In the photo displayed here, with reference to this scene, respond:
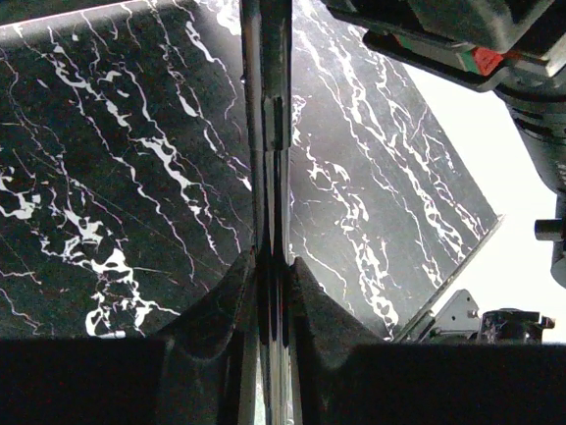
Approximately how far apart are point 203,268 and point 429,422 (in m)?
0.386

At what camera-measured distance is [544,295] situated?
25.56 inches

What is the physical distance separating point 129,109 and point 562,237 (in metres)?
0.369

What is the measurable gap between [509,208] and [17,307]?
65.7 cm

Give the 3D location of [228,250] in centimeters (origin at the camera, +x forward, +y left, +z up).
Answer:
(42.1, 5.4, -3.8)

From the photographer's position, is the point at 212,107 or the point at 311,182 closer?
the point at 212,107

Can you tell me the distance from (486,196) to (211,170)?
435 millimetres

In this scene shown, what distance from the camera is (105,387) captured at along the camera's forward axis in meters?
0.031

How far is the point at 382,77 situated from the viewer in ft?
1.956

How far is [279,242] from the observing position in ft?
0.386

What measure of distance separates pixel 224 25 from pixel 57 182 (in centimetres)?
26.2

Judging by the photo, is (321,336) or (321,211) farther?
(321,211)

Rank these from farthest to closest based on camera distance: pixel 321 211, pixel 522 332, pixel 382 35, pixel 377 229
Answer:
1. pixel 377 229
2. pixel 321 211
3. pixel 522 332
4. pixel 382 35

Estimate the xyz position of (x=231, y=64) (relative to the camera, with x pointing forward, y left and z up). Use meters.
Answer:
(0.479, 0.059, 0.168)

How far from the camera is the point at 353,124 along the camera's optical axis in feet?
1.796

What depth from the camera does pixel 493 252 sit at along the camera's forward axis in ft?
2.023

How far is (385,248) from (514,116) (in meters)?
0.376

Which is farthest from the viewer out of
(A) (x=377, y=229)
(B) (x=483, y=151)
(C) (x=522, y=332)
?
(B) (x=483, y=151)

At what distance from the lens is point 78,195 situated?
0.367m

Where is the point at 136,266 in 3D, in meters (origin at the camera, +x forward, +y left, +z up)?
(0.375, 0.130, -0.048)

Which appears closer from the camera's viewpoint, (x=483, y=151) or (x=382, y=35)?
(x=382, y=35)

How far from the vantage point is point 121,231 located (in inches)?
14.83

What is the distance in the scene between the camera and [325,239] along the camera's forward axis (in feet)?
1.574
